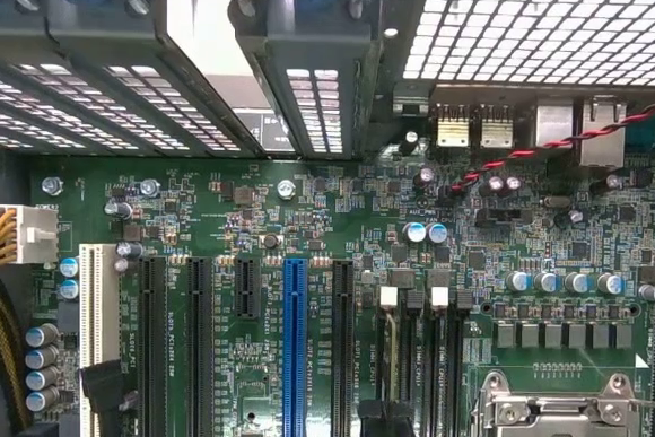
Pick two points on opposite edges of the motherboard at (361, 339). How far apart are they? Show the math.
Physical span ≈ 26.8 cm
Edge pixels: (51, 342), (653, 337)
Apparent span = √((653 − 51)² + (342 − 337)²) = 602 px
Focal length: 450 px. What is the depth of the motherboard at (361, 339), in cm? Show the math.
Distance from the camera = focal length × physical span ÷ apparent span = 450 × 26.8 ÷ 602 = 20.0 cm
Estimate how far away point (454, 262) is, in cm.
19.6
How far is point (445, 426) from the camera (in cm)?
19.6
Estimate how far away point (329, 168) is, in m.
0.194
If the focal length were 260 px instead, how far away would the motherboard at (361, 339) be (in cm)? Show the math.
Distance from the camera = focal length × physical span ÷ apparent span = 260 × 26.8 ÷ 602 = 11.6 cm
